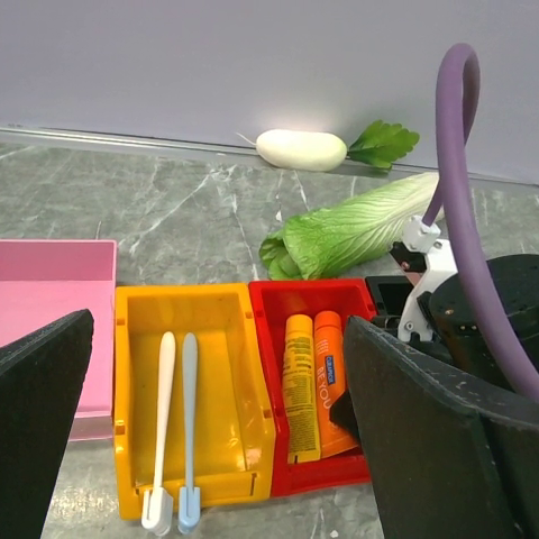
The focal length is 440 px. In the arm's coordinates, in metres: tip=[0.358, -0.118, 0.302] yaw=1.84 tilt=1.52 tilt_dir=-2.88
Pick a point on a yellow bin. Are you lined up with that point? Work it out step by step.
Yellow bin: pixel (234, 437)
Going straight down, the gripper lands at: (165, 476)
Gap right in the image ≈ 0.061 m
Gap up in the image ≈ 0.044 m
Image right, in the arm's axes = (cos(yaw), sin(yaw)) = (cos(1.84), sin(1.84)) = (-0.266, 0.964)
Image up, in the arm's axes = (-sin(yaw), cos(yaw)) = (-0.964, -0.266)
Move = gap right × image right + gap up × image up = 0.061 × (-0.266, 0.964) + 0.044 × (-0.964, -0.266) = (-0.059, 0.047) m
New position = tip + move = (0.358, -0.118) + (-0.059, 0.047) = (0.299, -0.071) m
Length of the move = √((-0.059)² + 0.047²) = 0.075 m
Lined up (within 0.02 m)? 0.075 ≥ 0.02, so no
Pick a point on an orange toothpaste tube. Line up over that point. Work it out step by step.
Orange toothpaste tube: pixel (337, 440)
Going straight down, the gripper lands at: (165, 476)
Gap right in the image ≈ 0.143 m
Gap up in the image ≈ 0.035 m
Image right, in the arm's axes = (cos(yaw), sin(yaw)) = (cos(1.84), sin(1.84)) = (-0.266, 0.964)
Image up, in the arm's axes = (-sin(yaw), cos(yaw)) = (-0.964, -0.266)
Move = gap right × image right + gap up × image up = 0.143 × (-0.266, 0.964) + 0.035 × (-0.964, -0.266) = (-0.072, 0.129) m
New position = tip + move = (0.358, -0.118) + (-0.072, 0.129) = (0.286, 0.011) m
Length of the move = √((-0.072)² + 0.129²) = 0.148 m
Lined up already (within 0.02 m)? 0.148 ≥ 0.02, so no
